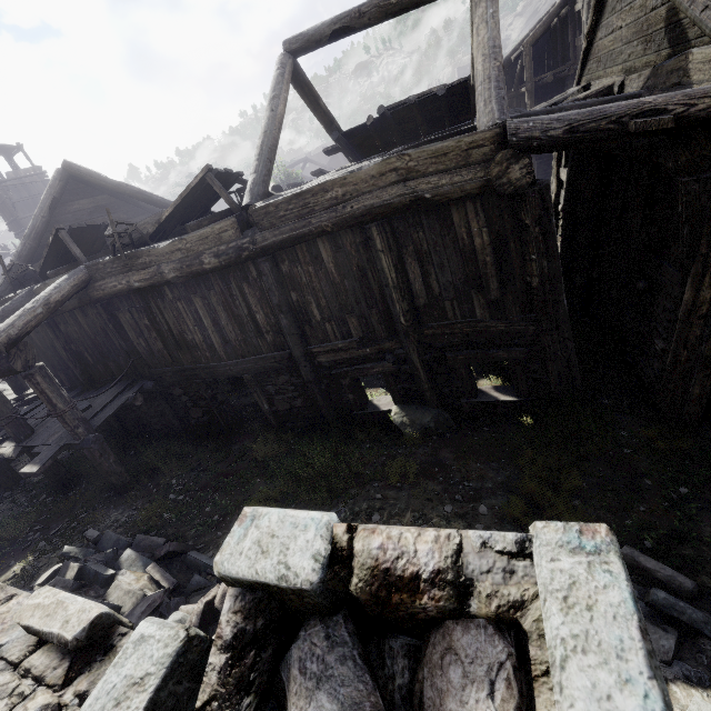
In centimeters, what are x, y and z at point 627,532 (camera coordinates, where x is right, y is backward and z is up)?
(363, -475, -237)

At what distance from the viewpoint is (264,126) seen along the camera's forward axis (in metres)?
7.86

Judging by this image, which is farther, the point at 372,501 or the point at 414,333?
the point at 414,333

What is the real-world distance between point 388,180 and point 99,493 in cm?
988

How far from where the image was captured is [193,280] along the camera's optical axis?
7699 millimetres

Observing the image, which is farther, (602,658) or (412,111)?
(412,111)

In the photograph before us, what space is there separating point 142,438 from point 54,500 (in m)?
2.53

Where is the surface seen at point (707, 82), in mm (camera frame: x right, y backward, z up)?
(4748, -4801, 3683)

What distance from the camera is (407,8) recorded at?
7.85 meters

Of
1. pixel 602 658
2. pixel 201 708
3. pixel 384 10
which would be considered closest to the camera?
pixel 602 658

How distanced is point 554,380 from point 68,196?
16385 mm

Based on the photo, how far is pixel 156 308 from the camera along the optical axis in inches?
330

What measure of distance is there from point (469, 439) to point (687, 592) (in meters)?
3.44

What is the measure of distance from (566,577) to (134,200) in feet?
60.5

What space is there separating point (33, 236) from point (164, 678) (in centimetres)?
1427

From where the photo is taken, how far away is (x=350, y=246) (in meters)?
6.34

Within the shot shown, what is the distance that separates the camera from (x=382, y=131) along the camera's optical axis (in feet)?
39.5

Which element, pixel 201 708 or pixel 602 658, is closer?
pixel 602 658

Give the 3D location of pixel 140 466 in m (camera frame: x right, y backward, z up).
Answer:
(-5.40, -8.94, -2.78)

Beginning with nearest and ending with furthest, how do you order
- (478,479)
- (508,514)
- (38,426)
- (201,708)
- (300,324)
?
(201,708), (508,514), (478,479), (300,324), (38,426)

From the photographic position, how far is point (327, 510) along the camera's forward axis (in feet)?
20.8

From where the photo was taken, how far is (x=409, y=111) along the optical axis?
443 inches

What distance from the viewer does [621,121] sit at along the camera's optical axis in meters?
4.46
